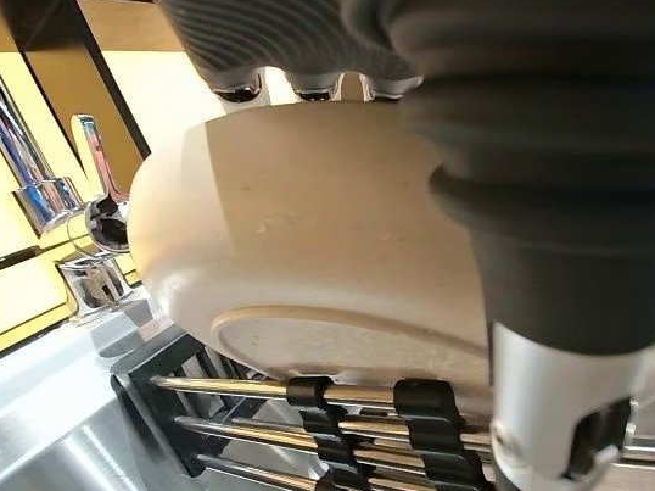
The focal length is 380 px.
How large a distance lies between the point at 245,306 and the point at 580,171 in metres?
0.100

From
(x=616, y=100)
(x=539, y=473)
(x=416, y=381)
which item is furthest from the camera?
(x=416, y=381)

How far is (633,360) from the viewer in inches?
2.32

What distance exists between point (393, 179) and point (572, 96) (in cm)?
4.4

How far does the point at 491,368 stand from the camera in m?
0.077

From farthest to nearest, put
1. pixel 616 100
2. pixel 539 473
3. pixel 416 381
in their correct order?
1. pixel 416 381
2. pixel 539 473
3. pixel 616 100

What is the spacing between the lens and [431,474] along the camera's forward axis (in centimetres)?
15.3

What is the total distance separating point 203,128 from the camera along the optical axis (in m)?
0.105

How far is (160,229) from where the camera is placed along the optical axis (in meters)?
0.119

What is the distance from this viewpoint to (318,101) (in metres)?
0.093

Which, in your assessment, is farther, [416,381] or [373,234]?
[416,381]

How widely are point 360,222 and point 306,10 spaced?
1.71 inches

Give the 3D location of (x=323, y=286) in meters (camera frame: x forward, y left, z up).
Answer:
(0.100, 0.001, -0.011)

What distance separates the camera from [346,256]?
0.094m

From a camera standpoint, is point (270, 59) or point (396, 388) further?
point (396, 388)

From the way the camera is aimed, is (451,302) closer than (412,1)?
No

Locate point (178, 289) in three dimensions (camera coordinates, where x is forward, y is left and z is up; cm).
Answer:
(12.9, 4.9, -1.5)

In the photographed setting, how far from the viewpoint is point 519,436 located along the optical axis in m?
0.077

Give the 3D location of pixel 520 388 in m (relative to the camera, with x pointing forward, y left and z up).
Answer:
(0.069, -0.036, -0.027)

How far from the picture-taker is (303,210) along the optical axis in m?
0.094

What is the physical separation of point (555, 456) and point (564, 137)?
0.066 meters

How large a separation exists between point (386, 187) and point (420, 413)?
97 millimetres
